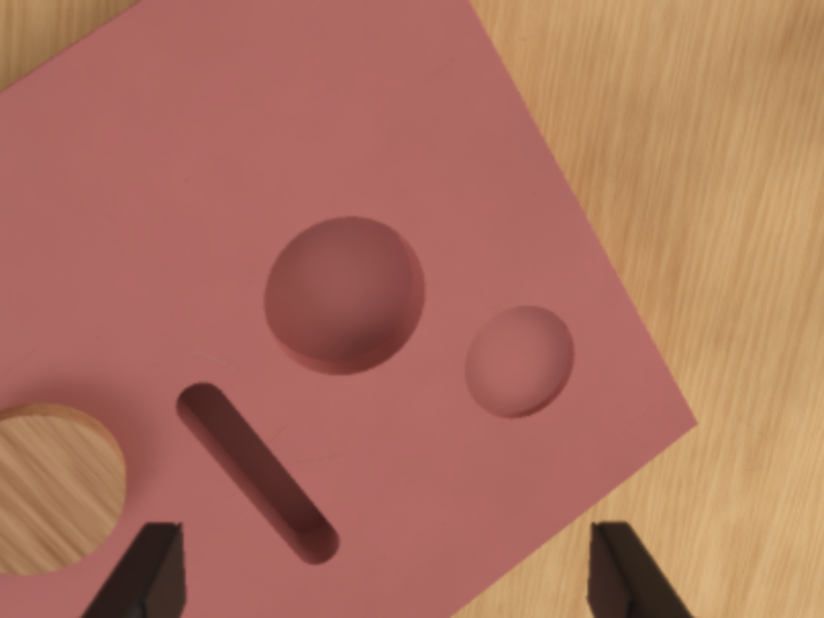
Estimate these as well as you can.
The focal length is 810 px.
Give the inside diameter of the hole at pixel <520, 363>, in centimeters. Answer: 3.3 cm
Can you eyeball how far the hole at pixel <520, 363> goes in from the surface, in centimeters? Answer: 0.3 cm
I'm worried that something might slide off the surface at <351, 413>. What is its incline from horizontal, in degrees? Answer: 0°
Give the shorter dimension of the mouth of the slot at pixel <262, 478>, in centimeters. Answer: 1.2 cm
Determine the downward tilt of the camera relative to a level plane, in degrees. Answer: 65°
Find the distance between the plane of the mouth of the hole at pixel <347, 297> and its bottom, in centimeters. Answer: 1.1 cm
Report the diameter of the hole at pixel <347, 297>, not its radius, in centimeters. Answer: 4.2 cm
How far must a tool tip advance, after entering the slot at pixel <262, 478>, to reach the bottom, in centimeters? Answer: 1.6 cm
